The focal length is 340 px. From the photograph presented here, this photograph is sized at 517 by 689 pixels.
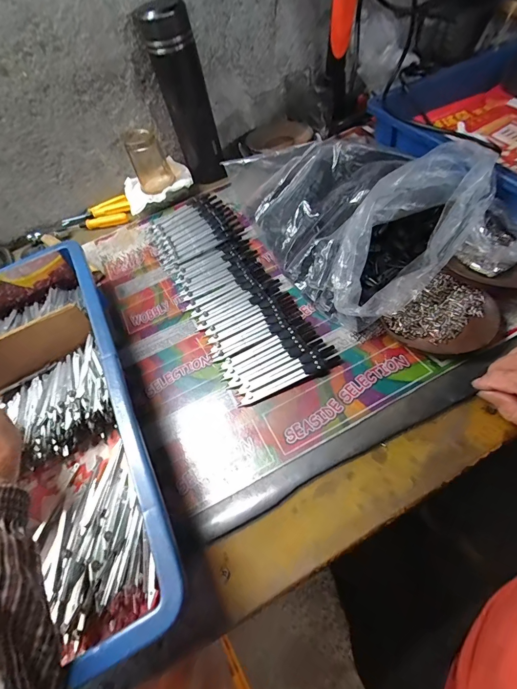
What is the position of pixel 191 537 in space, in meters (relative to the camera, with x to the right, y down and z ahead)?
(-0.058, 0.165, 0.295)

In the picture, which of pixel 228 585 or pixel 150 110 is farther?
pixel 150 110

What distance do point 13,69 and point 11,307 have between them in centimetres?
30.8

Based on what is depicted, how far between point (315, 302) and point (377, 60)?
57.1 centimetres

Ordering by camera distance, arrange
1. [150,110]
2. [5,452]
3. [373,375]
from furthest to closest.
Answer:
1. [150,110]
2. [373,375]
3. [5,452]

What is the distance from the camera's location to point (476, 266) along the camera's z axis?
0.383 metres

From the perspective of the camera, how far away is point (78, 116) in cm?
51.2

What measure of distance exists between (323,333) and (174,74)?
42.5 cm

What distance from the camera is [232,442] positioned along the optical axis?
336 mm

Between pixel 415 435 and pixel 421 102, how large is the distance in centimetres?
67.4

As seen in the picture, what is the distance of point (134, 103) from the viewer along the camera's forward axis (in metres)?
0.529

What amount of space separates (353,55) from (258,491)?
688 mm

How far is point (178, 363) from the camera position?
0.401m

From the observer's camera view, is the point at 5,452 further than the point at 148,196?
No

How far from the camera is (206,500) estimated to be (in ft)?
1.019

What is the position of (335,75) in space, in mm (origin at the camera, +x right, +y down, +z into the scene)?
(135, -470, 600)

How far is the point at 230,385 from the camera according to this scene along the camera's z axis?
14.50 inches

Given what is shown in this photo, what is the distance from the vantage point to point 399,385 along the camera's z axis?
0.339m

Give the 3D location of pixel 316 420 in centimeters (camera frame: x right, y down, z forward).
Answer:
(5.7, 7.4, 33.5)

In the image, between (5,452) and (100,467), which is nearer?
(5,452)

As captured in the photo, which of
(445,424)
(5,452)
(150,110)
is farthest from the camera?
(150,110)

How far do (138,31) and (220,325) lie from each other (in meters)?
0.426

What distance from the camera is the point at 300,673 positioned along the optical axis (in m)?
0.712
